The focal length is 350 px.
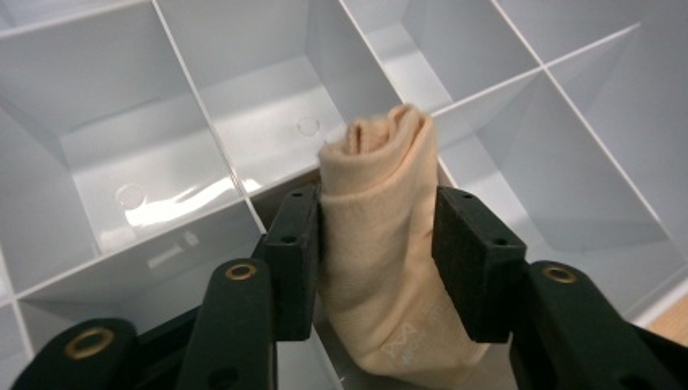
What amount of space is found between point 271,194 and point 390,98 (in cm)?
5.5

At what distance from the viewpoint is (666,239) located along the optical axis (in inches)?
4.80

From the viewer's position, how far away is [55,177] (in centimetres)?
13.5

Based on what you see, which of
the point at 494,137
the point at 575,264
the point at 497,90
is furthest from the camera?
the point at 494,137

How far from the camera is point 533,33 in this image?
195mm

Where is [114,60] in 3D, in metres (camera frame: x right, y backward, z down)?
(-0.088, -0.133, -0.051)

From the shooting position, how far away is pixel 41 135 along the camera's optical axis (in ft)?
0.456

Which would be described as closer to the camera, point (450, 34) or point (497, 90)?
point (497, 90)

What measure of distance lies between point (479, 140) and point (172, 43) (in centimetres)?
14.7

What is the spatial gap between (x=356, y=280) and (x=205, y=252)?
69 millimetres

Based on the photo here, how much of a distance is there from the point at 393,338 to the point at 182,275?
0.090 metres

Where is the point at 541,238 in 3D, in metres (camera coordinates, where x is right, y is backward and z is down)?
(0.097, -0.173, 0.021)

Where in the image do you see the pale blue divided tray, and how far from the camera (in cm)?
(187, 73), 11.3 cm

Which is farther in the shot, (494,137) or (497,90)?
(494,137)

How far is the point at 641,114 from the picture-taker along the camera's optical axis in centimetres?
16.5

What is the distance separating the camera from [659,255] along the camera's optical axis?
0.390 feet

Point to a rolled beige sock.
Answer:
[377, 177]

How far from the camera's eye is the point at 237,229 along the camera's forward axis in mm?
125

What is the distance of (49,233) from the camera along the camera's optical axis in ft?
0.372
